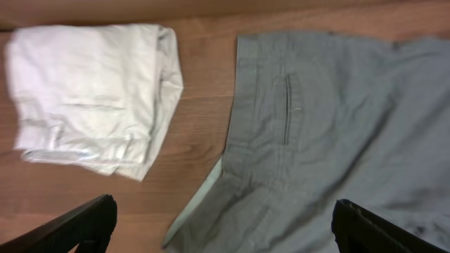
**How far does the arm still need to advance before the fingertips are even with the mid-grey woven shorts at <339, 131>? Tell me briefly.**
11.3 in.

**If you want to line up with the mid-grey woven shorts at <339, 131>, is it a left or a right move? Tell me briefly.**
Right, no doubt.

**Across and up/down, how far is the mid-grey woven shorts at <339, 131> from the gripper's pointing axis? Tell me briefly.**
It's 7.9 in right and 4.3 in down.

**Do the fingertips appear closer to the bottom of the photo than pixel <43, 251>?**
No.

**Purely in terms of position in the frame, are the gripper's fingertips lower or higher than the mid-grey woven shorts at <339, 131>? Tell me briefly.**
In the frame, the gripper's fingertips appear lower than the mid-grey woven shorts at <339, 131>.

